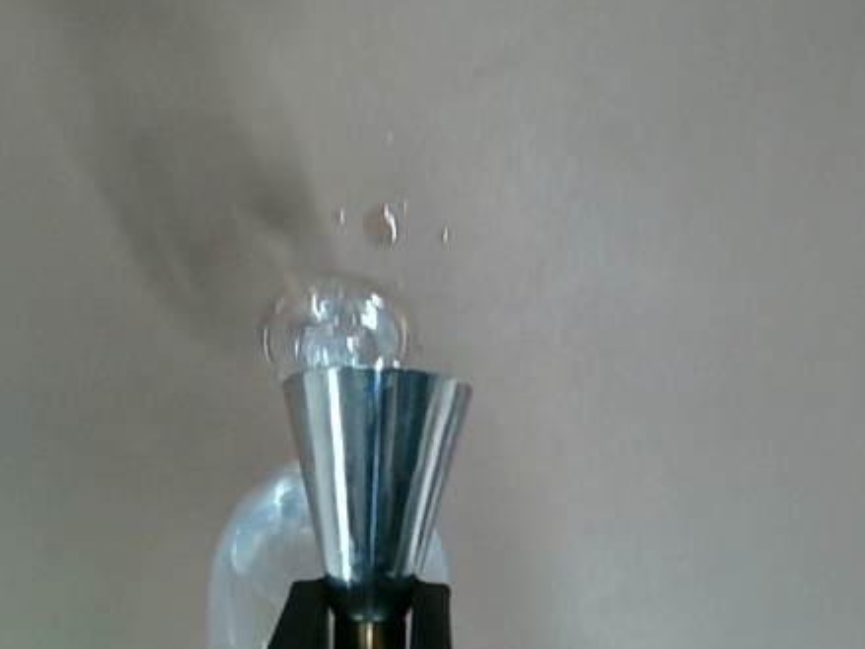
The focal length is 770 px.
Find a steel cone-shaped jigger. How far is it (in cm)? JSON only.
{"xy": [377, 431], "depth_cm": 14.4}
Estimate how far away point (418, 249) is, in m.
0.336
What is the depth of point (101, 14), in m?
0.271
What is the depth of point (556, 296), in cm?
35.6
